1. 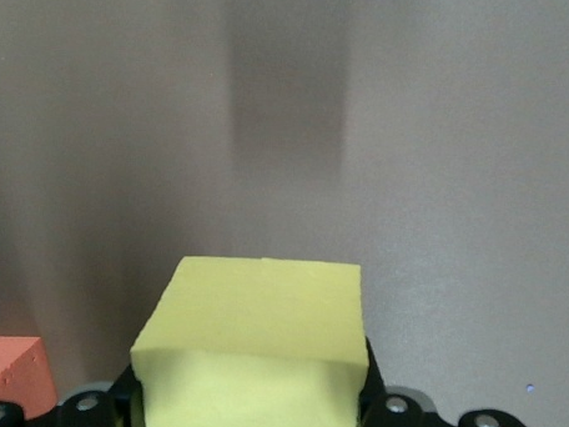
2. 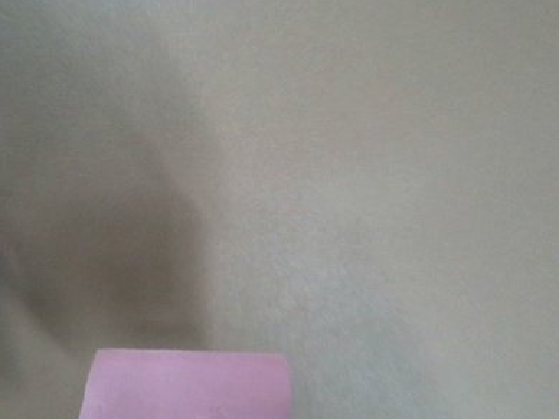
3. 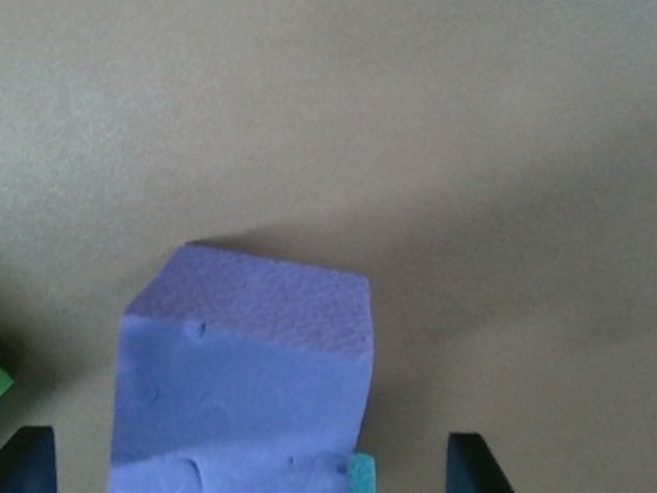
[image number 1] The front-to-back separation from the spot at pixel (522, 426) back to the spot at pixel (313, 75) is 7 inches.
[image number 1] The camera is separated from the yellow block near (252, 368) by 5 inches.
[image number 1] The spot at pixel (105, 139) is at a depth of 12 inches.
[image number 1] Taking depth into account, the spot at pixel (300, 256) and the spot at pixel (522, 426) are 8 inches apart.
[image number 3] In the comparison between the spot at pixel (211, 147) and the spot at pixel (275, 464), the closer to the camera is the spot at pixel (275, 464).
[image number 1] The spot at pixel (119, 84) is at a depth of 12 inches.
